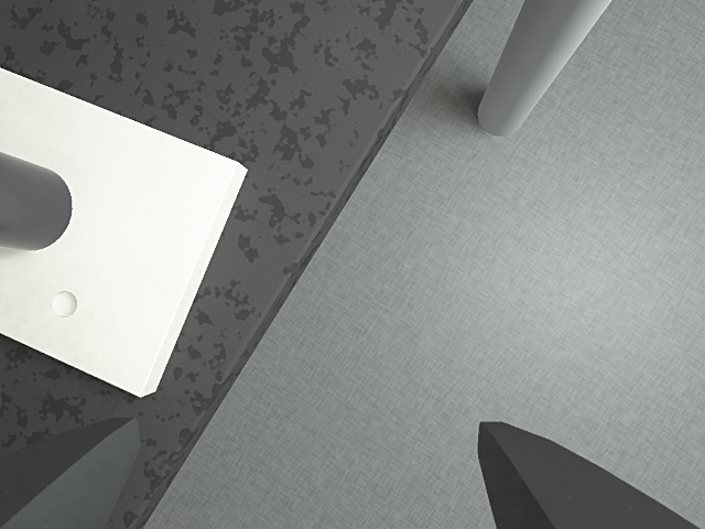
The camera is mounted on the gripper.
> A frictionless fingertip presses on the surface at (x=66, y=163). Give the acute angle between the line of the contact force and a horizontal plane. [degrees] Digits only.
90
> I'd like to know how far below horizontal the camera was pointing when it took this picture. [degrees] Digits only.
84
